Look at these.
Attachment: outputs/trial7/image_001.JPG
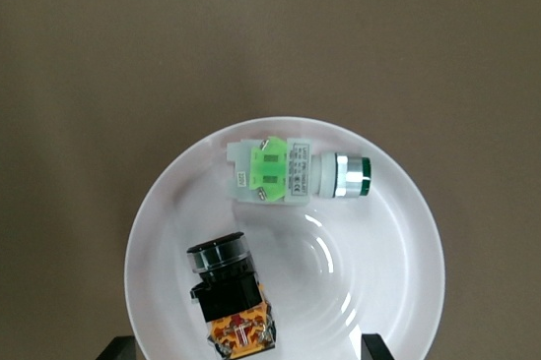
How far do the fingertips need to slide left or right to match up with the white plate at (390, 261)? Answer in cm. right by 8.3 cm
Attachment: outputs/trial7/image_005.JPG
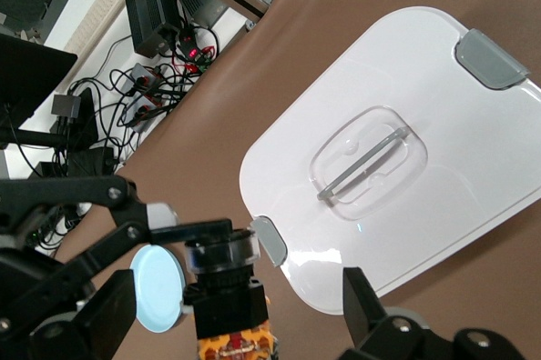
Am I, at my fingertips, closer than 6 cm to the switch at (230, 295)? yep
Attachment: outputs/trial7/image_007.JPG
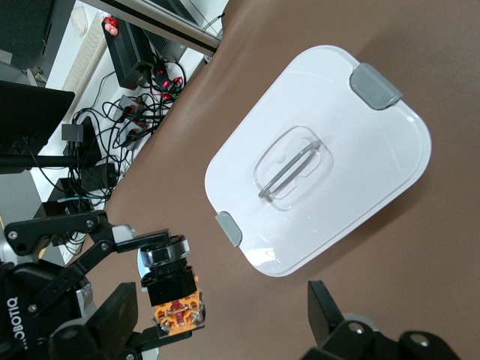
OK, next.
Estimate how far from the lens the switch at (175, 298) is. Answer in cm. 18.7 cm
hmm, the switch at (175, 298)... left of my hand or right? left
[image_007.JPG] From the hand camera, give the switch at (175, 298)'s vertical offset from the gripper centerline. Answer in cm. down by 1.9 cm
